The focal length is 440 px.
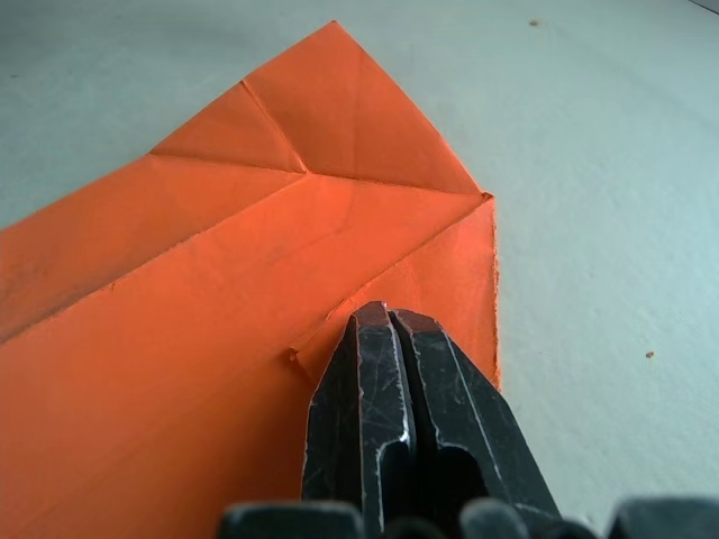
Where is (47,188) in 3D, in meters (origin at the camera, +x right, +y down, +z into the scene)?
(-0.097, -0.024, 0.136)

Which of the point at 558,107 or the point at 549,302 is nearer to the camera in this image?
the point at 549,302

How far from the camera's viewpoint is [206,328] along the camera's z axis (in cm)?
10.4

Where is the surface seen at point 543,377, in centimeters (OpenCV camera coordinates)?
(4.3, 2.6, 10.2)

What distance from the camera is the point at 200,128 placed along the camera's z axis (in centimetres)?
13.7

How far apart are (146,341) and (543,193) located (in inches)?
4.46

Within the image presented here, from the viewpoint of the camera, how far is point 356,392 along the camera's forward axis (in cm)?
6.5

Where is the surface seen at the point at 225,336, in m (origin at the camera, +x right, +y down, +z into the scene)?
(-0.031, 0.017, 0.103)

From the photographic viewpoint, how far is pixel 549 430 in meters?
0.096

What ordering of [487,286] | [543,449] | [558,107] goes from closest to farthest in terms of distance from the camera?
1. [543,449]
2. [487,286]
3. [558,107]

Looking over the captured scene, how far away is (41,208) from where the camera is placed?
13.2 cm

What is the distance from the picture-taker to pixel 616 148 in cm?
13.6

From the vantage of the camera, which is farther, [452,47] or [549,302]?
[452,47]

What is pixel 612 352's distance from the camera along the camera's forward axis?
105mm

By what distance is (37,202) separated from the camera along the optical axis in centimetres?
13.3

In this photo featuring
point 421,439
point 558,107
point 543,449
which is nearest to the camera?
point 421,439

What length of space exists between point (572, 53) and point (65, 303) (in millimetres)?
180

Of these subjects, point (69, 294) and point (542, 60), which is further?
point (542, 60)

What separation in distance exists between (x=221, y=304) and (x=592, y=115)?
0.426 feet

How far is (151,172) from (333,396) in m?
0.096

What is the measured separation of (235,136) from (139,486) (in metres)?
0.096

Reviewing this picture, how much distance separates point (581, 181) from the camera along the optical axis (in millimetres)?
130

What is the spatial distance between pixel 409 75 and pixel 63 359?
0.441 ft
